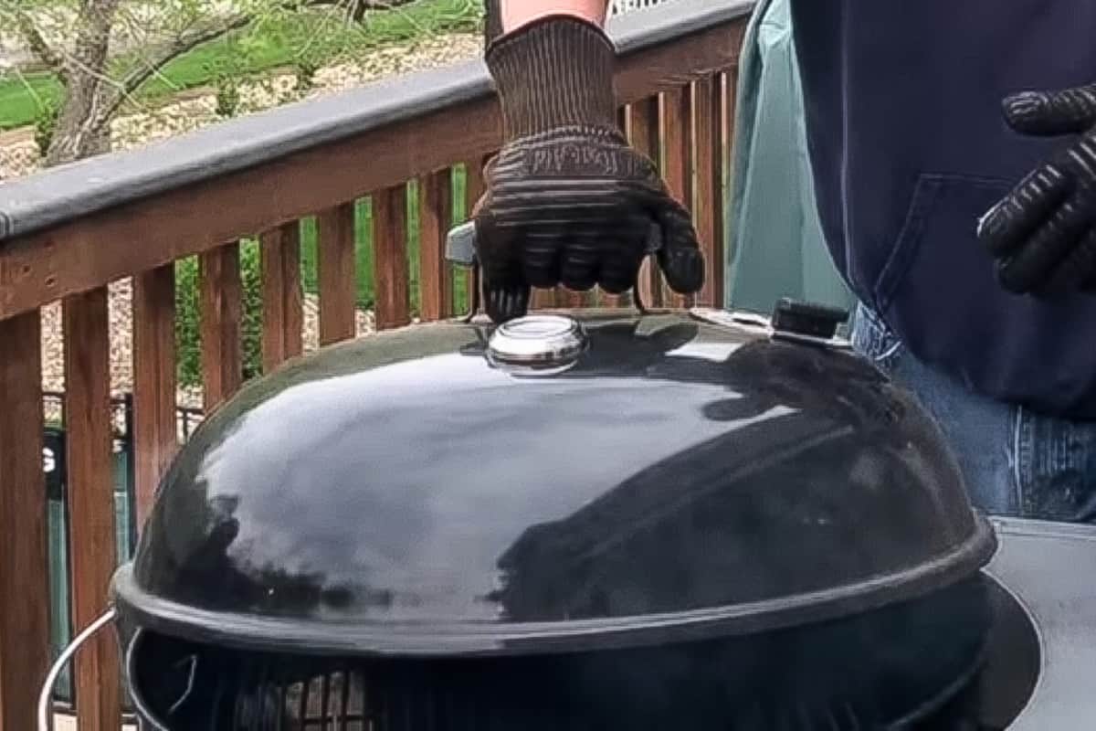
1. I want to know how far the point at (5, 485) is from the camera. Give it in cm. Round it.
419 cm
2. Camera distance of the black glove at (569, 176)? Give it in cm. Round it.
271 cm
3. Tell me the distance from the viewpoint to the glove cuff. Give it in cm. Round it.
280 cm
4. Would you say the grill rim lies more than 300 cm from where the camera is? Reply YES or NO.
NO
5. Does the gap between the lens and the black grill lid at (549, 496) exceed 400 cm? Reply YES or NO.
NO
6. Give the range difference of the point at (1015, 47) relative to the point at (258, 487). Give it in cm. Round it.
61 cm
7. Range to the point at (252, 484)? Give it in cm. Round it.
231 cm
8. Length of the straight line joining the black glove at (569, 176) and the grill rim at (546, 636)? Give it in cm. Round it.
60 cm
